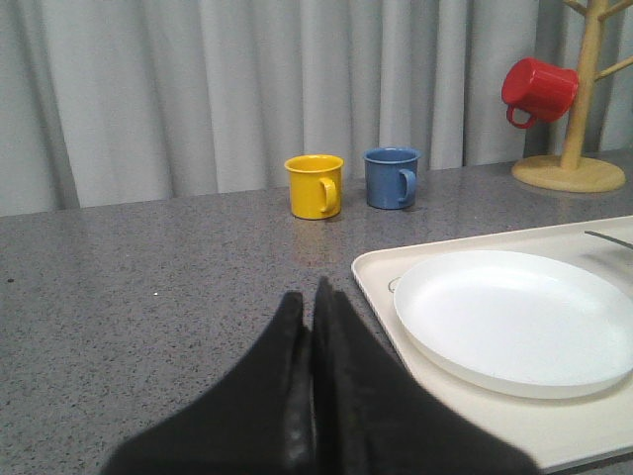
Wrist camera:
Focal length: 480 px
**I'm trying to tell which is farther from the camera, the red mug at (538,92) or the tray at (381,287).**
the red mug

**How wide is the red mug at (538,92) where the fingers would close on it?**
I'd say 10.0 centimeters.

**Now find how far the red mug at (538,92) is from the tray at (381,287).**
About 38.7 centimeters apart.

